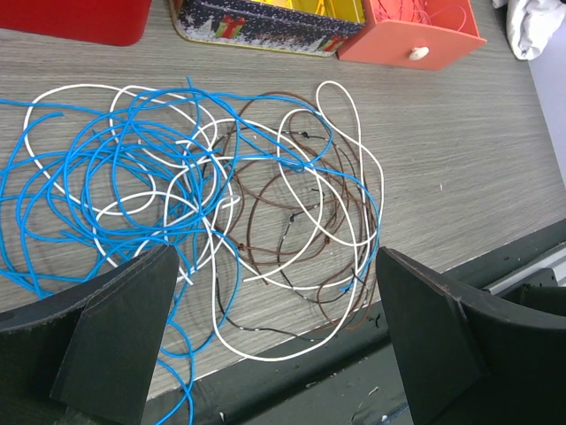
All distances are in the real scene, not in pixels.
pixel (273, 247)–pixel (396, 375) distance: 180 millimeters
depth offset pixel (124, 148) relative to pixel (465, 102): -253 millimeters
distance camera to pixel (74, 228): 216 millimeters
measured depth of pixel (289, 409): 273 millimeters
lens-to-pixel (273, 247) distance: 290 millimeters
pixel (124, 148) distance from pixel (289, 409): 232 millimeters
